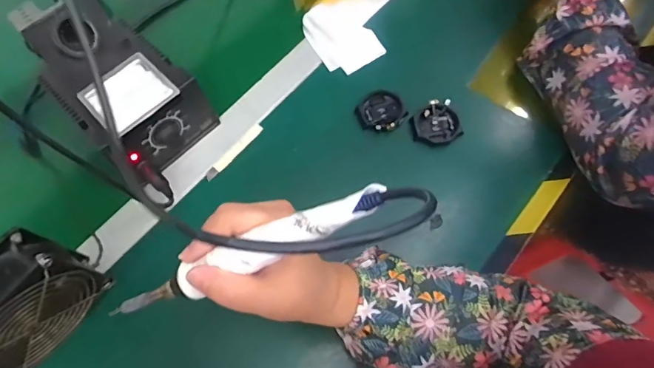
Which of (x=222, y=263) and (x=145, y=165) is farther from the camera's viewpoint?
(x=145, y=165)

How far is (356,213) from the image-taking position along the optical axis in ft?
0.78

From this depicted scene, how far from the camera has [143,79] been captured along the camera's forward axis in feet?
1.37

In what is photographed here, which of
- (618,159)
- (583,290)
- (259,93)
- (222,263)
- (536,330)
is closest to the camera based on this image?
(222,263)

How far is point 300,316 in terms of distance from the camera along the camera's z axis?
29.8cm

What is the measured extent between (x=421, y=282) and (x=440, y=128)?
20.9 cm

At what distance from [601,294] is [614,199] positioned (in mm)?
777

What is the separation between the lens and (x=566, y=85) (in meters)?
0.46

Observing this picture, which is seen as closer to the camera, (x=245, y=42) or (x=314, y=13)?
(x=314, y=13)

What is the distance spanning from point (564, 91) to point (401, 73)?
0.18 meters

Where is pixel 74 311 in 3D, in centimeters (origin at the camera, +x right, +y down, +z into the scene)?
(-23.0, 11.6, 39.8)

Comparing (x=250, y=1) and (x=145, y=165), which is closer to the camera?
(x=145, y=165)

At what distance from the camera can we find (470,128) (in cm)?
48.9

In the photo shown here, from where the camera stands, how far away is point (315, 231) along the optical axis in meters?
0.24

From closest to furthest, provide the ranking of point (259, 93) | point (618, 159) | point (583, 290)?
point (618, 159) → point (259, 93) → point (583, 290)

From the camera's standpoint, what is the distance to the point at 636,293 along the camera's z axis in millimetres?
759

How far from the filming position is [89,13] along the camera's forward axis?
388mm

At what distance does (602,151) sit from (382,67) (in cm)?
25.0

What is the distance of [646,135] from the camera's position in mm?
392

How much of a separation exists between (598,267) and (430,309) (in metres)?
0.61

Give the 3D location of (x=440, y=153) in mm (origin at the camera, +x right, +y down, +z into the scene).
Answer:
(126, -34, 487)

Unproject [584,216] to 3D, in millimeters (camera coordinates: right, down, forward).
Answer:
(382, 49, 650)

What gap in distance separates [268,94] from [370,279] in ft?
0.91
